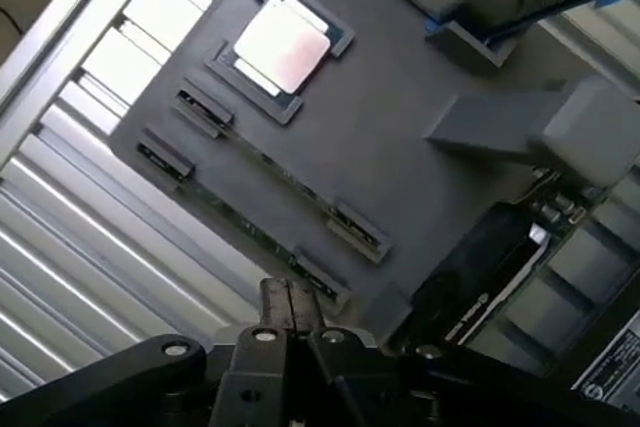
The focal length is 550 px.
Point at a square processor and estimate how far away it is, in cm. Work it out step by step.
Location: (278, 43)
Edge pixels: (250, 21), (313, 69)
Span in the image = √((313 - 250)² + (69 - 21)²) = 79 px
Actual span ≈ 4.3 cm
Distance from the camera = focal length · actual span / span in the image = 550 · 4.3 / 79 = 29.9 cm
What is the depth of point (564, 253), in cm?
32.1
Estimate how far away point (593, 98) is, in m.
0.173
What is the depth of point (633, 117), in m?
0.173
